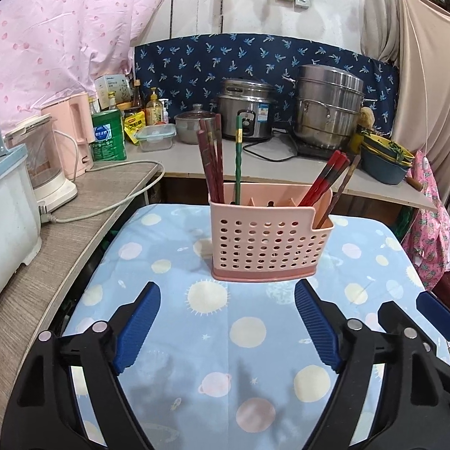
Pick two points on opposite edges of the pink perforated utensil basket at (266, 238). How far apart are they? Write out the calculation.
Actual size ≈ 15.8 cm
Edges: (271, 183), (271, 281)
Size in the image = 281 - 183 = 98 px
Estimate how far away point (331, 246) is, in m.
0.409
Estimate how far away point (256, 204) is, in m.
0.326
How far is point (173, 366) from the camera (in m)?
0.224
